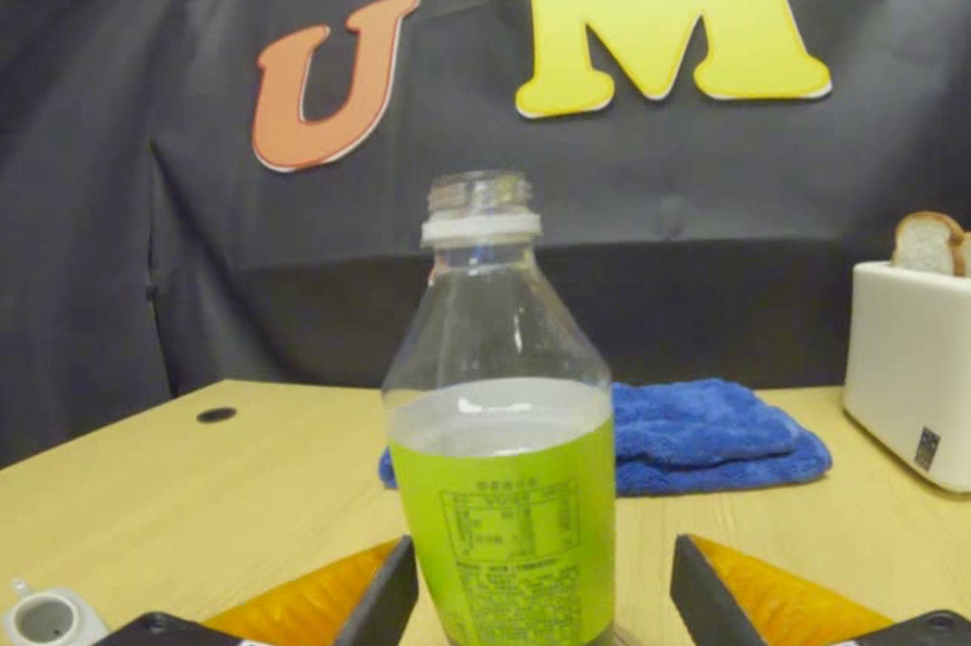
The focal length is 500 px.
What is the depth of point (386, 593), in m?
0.111
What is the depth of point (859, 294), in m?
0.390
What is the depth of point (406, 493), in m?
0.120
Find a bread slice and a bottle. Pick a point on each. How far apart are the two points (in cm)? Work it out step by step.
Bread slice: pixel (926, 232), depth ≈ 31.3 cm
Bottle: pixel (499, 384), depth ≈ 11.2 cm
Difference across the image ≈ 33.4 cm
Depth difference = 31.3 − 11.2 = 20.1 cm
Total distance = √(difference across the image² + depth difference²) = √(33.4² + 20.1²) = 39.0 cm
